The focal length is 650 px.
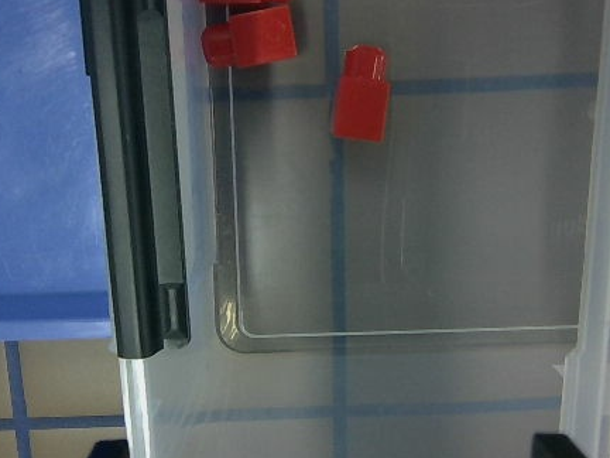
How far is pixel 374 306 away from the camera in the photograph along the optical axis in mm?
476

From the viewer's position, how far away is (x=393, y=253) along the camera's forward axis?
0.47 m

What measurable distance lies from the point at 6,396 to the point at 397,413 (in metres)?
0.29

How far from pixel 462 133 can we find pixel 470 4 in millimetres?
84

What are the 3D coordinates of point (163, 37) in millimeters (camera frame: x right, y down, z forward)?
(-58, -79, 266)

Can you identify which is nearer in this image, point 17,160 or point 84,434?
point 17,160

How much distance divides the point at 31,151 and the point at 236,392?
225mm

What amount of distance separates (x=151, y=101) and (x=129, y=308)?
0.09 meters

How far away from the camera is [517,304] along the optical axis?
0.48 metres

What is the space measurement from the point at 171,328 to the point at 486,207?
10.23 inches

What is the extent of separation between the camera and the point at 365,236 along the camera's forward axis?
1.521 feet

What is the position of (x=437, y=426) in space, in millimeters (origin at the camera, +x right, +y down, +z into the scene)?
(99, 148, 500)

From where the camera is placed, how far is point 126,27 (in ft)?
0.85

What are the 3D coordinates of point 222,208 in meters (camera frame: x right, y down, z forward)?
(-0.057, -0.014, 0.452)

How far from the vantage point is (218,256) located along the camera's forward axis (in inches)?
18.09

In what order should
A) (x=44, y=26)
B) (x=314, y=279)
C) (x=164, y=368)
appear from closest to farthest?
1. (x=164, y=368)
2. (x=44, y=26)
3. (x=314, y=279)

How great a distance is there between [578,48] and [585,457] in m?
0.37

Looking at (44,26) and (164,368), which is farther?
(44,26)

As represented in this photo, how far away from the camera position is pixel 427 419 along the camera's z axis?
49.8 cm

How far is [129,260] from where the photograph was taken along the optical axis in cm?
27.7

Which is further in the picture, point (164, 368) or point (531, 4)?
point (531, 4)

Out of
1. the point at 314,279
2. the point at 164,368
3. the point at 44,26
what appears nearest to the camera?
the point at 164,368

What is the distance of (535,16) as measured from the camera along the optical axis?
0.43 m
